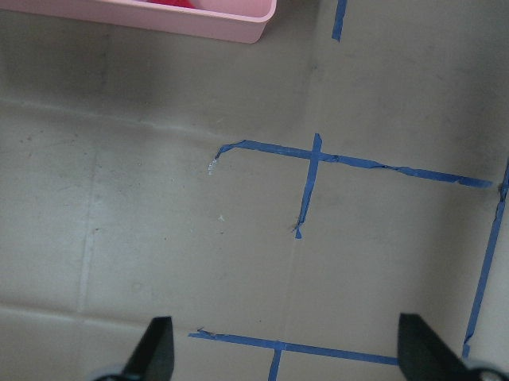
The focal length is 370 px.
Question: You're looking through the wrist camera. How would you move to aim straight at the pink box at (231,20) in mm? Reply in plain English.
Answer: Go 35 mm left and 190 mm up.

Question: How far is the pink box at (231,20) in front of your fingers, counting only the direction they point in mm? Reply in plain English.
Answer: Estimated 191 mm.

